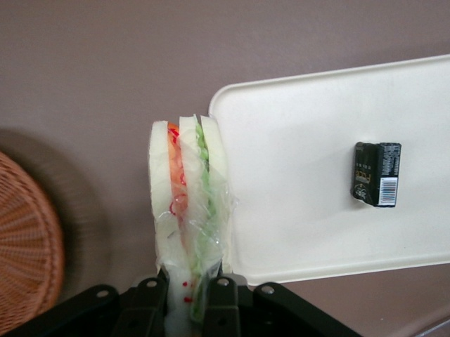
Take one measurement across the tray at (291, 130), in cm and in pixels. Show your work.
True size ≈ 26.9 cm
Edge pixels: (328, 72), (355, 273)
Size in pixels = √((355 - 328)² + (273 - 72)²) = 203 px
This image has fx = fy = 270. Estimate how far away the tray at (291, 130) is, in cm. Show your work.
Distance from the camera = focal length × true size / size in pixels = 270 × 26.9 / 203 = 35.8 cm
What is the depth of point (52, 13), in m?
0.332
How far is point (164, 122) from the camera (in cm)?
20.1
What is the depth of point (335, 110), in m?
0.342
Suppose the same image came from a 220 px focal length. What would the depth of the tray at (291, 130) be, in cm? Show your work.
Distance from the camera = focal length × true size / size in pixels = 220 × 26.9 / 203 = 29.2 cm
